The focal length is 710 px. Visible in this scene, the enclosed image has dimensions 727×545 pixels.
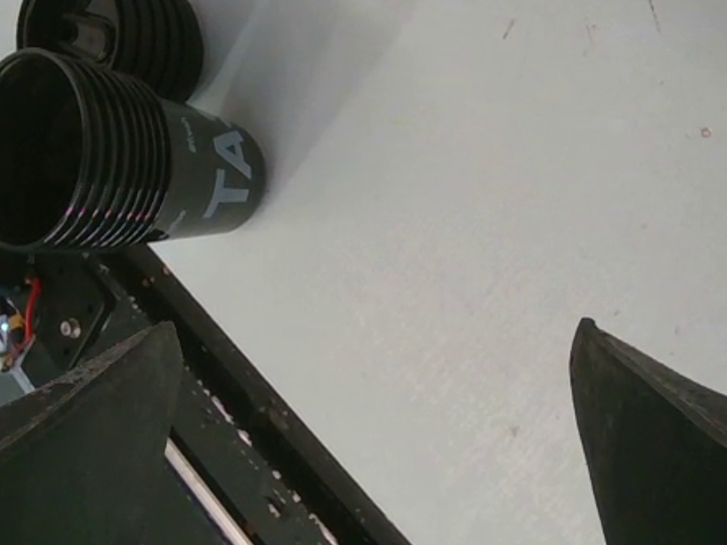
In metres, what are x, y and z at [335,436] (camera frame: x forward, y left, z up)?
(0.397, 0.015, -0.092)

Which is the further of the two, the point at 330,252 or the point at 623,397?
the point at 330,252

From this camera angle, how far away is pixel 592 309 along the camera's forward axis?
322 millimetres

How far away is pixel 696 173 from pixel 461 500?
0.193 metres

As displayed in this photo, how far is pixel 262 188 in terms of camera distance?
0.412 m

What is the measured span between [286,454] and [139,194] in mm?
185

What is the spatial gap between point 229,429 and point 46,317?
174mm

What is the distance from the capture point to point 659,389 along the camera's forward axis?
10.6 cm

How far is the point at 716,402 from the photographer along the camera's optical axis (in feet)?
0.335

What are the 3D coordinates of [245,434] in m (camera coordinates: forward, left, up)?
(0.429, 0.071, -0.098)

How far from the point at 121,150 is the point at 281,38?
147 millimetres

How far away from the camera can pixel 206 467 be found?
1.458ft

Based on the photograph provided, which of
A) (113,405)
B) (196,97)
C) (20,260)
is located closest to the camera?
(113,405)

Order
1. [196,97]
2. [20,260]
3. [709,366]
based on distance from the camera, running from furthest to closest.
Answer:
[20,260] > [196,97] > [709,366]

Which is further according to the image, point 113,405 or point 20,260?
point 20,260

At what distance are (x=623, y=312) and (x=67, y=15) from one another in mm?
350

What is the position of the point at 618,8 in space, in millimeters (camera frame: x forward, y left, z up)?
(314, -116, 120)

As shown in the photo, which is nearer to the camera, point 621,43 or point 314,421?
point 621,43

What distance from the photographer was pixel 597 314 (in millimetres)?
321

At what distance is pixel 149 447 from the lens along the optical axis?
0.132 metres

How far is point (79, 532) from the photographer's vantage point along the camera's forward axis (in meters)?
0.101

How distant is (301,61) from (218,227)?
0.350 feet

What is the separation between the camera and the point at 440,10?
359mm
